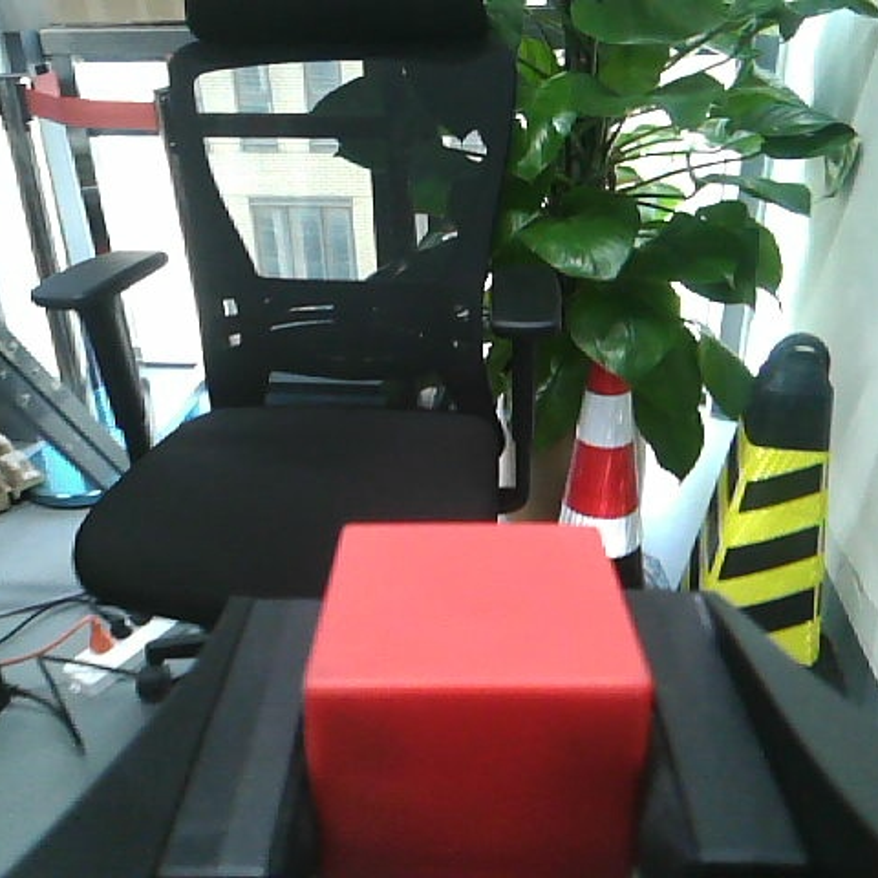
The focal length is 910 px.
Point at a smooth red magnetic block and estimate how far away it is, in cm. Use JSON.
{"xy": [481, 690], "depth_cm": 7.8}
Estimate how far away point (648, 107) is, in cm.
123.8
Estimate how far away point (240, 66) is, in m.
1.30
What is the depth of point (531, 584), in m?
0.09
